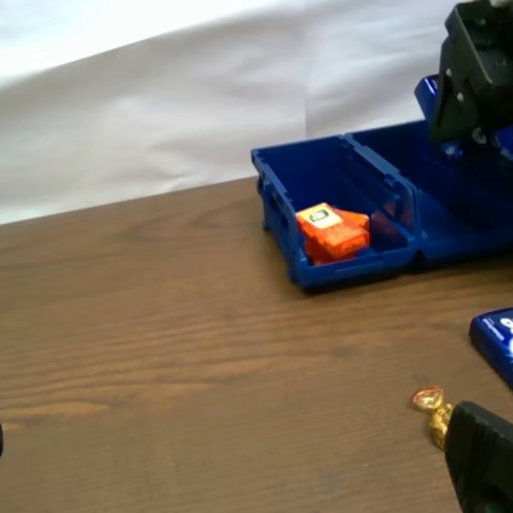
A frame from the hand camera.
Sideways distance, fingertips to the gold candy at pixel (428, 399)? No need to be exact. right: 123 millimetres
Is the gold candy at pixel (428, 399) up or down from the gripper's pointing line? down
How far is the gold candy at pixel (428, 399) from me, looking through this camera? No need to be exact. 284 millimetres
